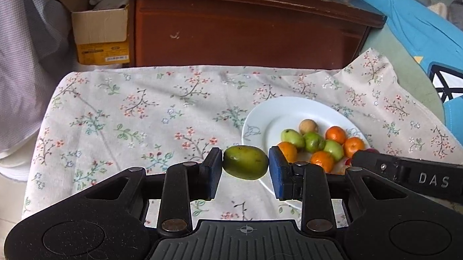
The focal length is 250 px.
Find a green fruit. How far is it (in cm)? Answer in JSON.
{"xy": [245, 162], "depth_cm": 13.6}
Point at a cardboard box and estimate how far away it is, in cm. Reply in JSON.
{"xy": [101, 30], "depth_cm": 42.9}
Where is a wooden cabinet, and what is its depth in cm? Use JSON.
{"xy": [247, 23], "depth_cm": 38.3}
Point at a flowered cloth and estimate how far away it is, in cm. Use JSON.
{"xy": [131, 116], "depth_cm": 31.0}
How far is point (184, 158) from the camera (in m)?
0.281
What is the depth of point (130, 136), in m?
0.285
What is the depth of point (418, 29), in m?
0.363
